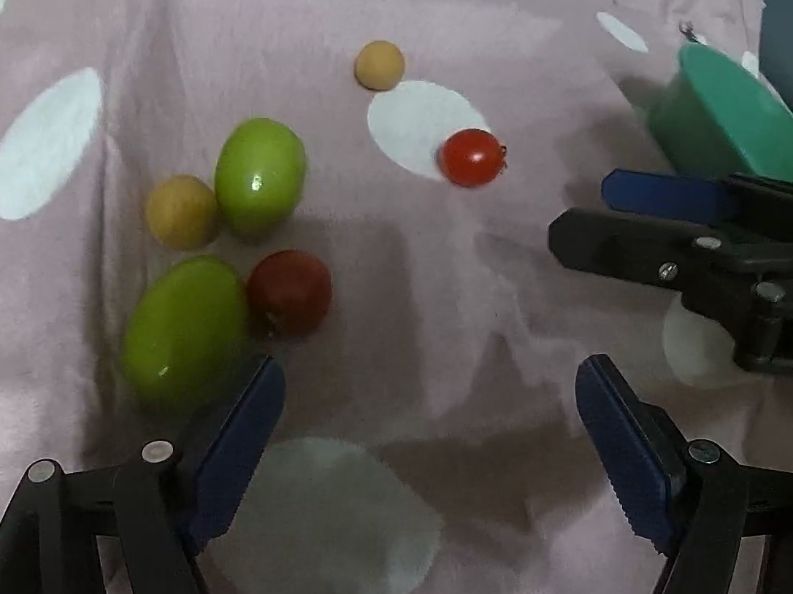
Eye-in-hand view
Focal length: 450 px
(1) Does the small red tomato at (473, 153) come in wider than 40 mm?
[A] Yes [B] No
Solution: [B]
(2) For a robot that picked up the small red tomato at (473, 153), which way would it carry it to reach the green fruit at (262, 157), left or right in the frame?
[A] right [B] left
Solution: [B]
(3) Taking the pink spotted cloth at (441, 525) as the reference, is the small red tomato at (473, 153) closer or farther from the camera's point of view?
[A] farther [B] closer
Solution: [A]
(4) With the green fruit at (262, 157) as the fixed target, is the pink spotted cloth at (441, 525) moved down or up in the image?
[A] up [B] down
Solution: [A]
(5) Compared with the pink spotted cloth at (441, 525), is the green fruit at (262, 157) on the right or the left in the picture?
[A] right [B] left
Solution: [B]
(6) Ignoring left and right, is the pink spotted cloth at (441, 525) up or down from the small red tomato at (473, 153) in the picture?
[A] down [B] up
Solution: [A]
